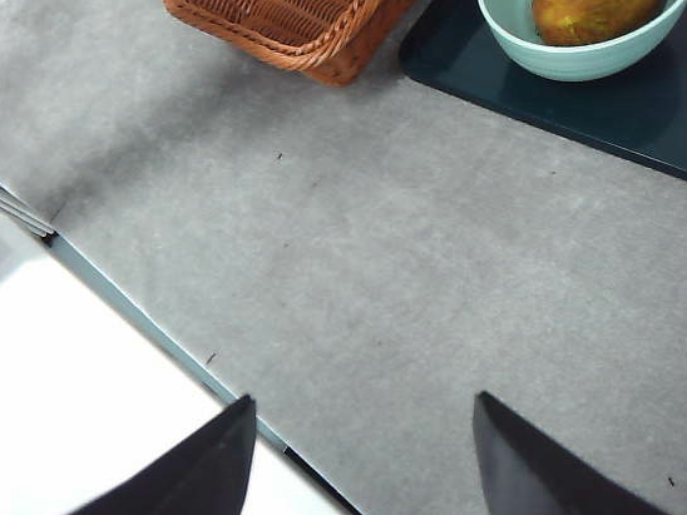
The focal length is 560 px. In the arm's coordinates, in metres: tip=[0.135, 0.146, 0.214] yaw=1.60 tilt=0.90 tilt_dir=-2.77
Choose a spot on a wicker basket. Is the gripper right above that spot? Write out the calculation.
Wicker basket: pixel (300, 33)
Where the gripper would land: (509, 497)
Offset right in the picture ≈ -0.126 m
Offset up in the picture ≈ 0.351 m
Picture right, in the arm's axes = (cos(yaw), sin(yaw)) = (cos(1.60), sin(1.60)) = (-0.029, 1.000)
Picture up, in the arm's axes = (-sin(yaw), cos(yaw)) = (-1.000, -0.029)
Move = offset right × picture right + offset up × picture up = -0.126 × (-0.029, 1.000) + 0.351 × (-1.000, -0.029) = (-0.347, -0.136) m
Goal = tip + move = (0.135, 0.146) + (-0.347, -0.136) = (-0.212, 0.010) m
Length of the move = √((-0.347)² + (-0.136)²) = 0.373 m
Lined up (within 0.02 m)? 0.373 ≥ 0.02, so no
